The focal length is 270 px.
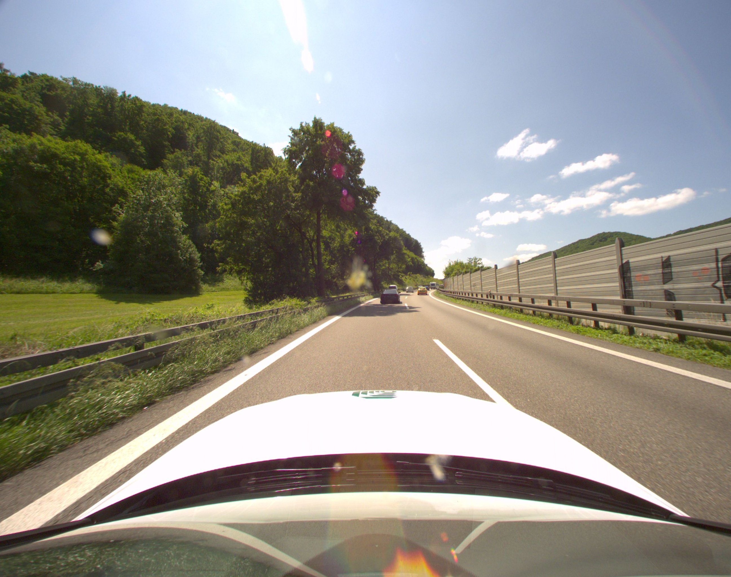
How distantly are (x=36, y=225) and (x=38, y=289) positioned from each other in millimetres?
13751

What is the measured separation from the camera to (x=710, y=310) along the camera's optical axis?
5.93m

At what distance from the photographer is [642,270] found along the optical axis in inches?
364

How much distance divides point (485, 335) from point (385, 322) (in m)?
4.33

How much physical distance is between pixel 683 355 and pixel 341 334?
828 cm

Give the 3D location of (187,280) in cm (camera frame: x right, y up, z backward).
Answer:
(-2631, 91, -3940)

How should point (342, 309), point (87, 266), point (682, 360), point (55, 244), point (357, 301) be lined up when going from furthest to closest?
point (87, 266), point (55, 244), point (357, 301), point (342, 309), point (682, 360)

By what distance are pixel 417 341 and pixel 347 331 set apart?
303 cm

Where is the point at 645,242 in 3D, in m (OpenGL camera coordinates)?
(9.14, 1.47, -9.09)

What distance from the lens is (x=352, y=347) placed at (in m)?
6.99

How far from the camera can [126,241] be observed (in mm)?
33484

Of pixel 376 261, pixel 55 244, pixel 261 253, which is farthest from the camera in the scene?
pixel 376 261

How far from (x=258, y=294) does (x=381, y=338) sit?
16574 mm

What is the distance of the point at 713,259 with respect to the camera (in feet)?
23.9

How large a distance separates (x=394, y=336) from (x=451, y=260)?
64845mm

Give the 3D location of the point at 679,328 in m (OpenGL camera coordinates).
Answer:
(7.20, -0.97, -6.37)

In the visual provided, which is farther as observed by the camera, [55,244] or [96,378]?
[55,244]

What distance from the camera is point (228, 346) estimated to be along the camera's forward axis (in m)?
5.92

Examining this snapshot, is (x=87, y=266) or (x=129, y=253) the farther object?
(x=87, y=266)

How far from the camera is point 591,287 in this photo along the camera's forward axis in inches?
457

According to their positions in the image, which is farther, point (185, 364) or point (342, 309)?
point (342, 309)

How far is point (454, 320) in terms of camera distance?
12630 mm

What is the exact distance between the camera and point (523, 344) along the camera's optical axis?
24.0 feet
